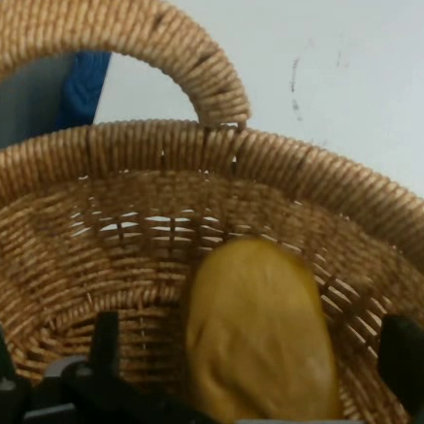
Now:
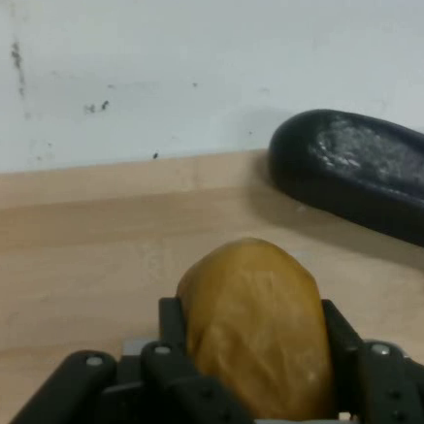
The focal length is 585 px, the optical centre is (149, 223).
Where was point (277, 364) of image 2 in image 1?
moved
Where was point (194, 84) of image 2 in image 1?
out of view
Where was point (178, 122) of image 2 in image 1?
out of view
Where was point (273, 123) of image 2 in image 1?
out of view
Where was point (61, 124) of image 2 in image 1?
out of view
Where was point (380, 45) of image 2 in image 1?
out of view
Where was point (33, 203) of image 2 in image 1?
out of view
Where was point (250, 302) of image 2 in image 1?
moved
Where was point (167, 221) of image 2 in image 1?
out of view
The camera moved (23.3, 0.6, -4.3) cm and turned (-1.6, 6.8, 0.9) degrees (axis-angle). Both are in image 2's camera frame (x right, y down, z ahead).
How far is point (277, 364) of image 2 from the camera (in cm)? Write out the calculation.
Same point in image 1: it moved, so can't triangulate
Depth: about 14.6 cm
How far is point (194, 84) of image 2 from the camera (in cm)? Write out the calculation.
Same point in image 1: out of view, so can't triangulate
Depth: about 34.0 cm
